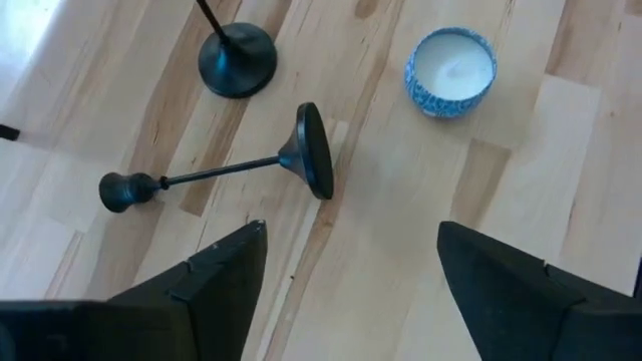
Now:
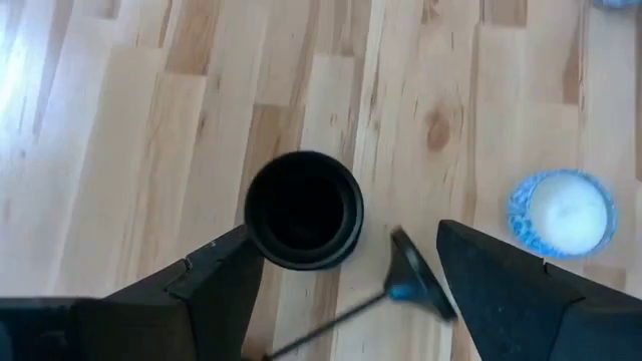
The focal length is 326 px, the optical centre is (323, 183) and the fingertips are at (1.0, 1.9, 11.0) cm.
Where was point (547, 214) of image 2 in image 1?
[436, 74]
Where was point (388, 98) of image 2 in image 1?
out of view
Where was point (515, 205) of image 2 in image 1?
[408, 68]
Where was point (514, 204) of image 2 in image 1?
[408, 67]
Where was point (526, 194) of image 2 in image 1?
[414, 56]
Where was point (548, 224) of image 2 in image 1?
[436, 83]
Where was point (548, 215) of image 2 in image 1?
[437, 75]
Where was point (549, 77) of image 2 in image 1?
out of view
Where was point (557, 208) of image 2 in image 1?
[446, 68]
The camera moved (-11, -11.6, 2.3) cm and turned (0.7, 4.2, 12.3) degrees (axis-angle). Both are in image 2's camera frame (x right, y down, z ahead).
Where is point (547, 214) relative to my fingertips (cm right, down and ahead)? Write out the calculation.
In image 1: (436, 74)
Lens distortion: small
Without the rotation = (436, 74) rotated by (-0.7, -4.2, -12.3) degrees = (385, 62)
Parallax in x = 385 - 547 = -162 px
Pixels from centre = 385 - 323 = 62 px
Depth = (focal length * move right - pixels from centre * move ahead) / parallax = (326 * (-11) - 62 * 2.3) / (-162) = (-3586 - 142.6) / (-162) = -3728.6 / (-162) = 23.0 cm
Right of the camera ≈ 16.0 cm
Down from the camera ≈ 2.2 cm
From the fingertips = (right, down, depth) - fingertips = (16.0, 2.2, 23.0) - (1.0, 1.9, 11.0) = (15.0, 0.3, 12.0) cm
Would closing now pinch that exact spot? no
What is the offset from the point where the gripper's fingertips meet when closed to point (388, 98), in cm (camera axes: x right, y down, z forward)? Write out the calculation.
In image 1: out of view, so can't triangulate
Depth ≈ 27.0 cm
Right of the camera = (x - centre x) * depth / focal length = (388 - 323) * 27.0 / 326 = 5.4 cm
Down from the camera = (y - centre y) * depth / focal length = (98 - 183) * 27.0 / 326 = -7.0 cm
From the fingertips = (right, down, depth) - fingertips = (5.4, -7.0, 27.0) - (1.0, 1.9, 11.0) = (4.4, -8.9, 16.0) cm
Would closing now pinch that exact spot? no
